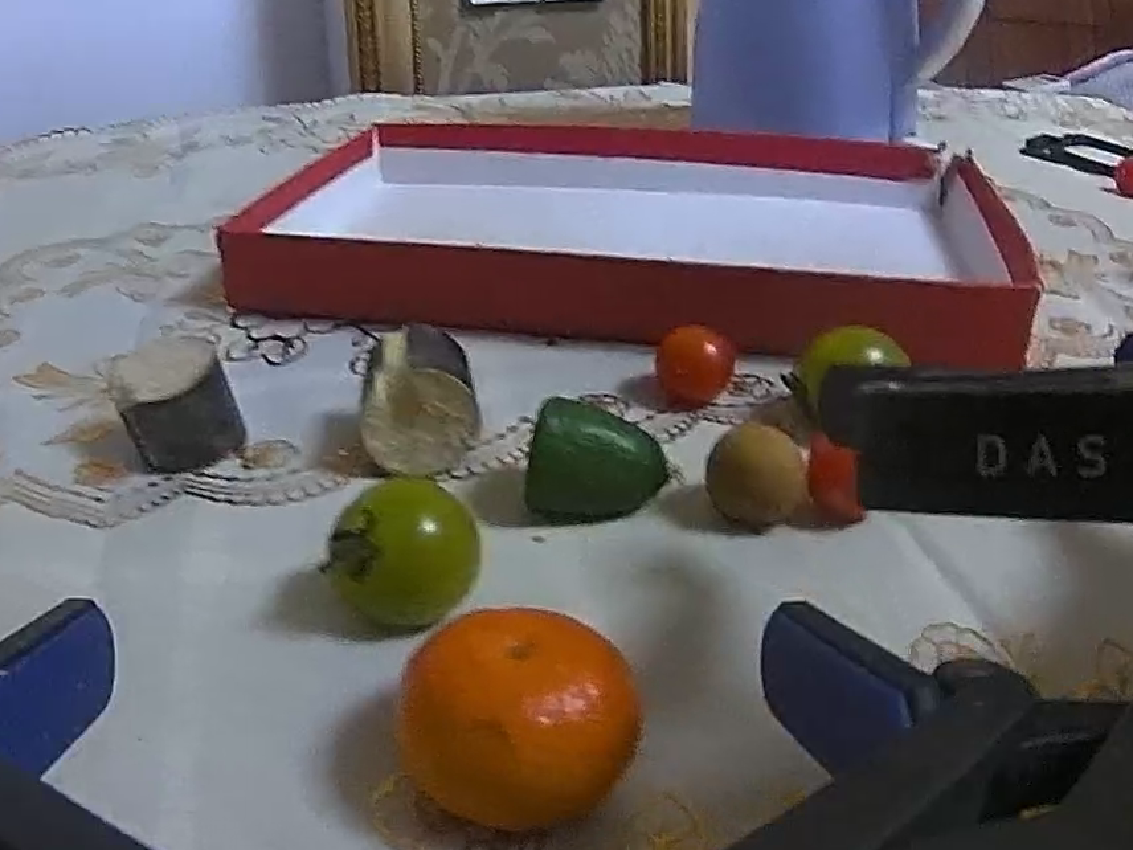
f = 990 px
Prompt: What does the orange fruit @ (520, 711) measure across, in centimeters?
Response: 4.4cm

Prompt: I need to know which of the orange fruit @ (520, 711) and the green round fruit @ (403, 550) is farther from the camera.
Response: the green round fruit

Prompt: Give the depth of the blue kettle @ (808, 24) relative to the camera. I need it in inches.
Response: 20.9in

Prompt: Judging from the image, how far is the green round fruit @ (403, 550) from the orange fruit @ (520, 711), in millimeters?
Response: 58mm

